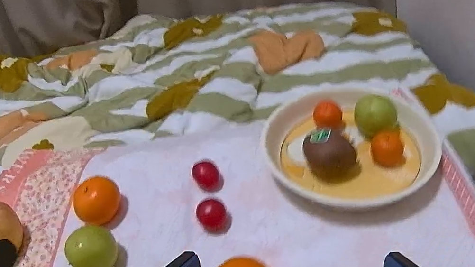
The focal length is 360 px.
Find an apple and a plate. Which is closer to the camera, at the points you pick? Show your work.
Apple: at (90, 249), depth ≈ 29.2 cm
Plate: at (415, 120), depth ≈ 41.6 cm
Compare the depths: 29.2 < 41.6
Closer to the camera: apple
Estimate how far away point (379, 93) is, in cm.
44.4
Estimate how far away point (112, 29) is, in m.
1.299
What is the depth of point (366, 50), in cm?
96.1
